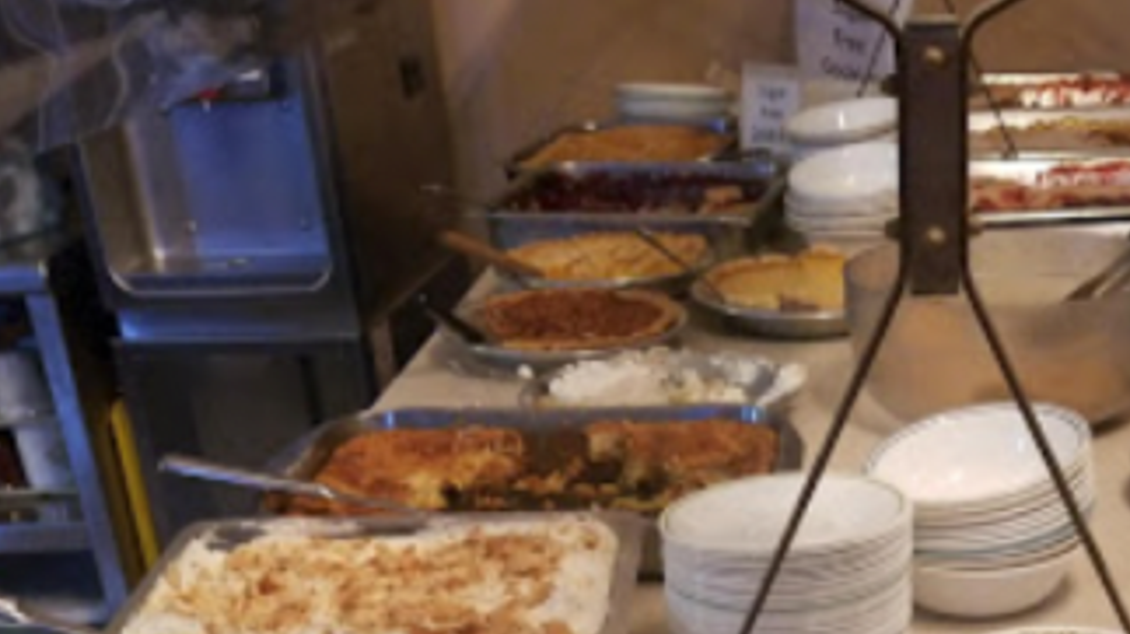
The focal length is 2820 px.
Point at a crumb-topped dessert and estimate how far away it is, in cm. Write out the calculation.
Location: (383, 593)
Edges: (131, 618), (610, 579)
Size in the image = √((610 − 131)² + (618 − 579)²) = 481 px
Physical size ≈ 28.1 cm
Distance = focal length × physical size ÷ size in the image = 2820 × 28.1 ÷ 481 = 164.7 cm
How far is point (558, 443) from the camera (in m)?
1.890
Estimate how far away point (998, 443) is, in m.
1.798
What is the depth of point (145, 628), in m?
1.600
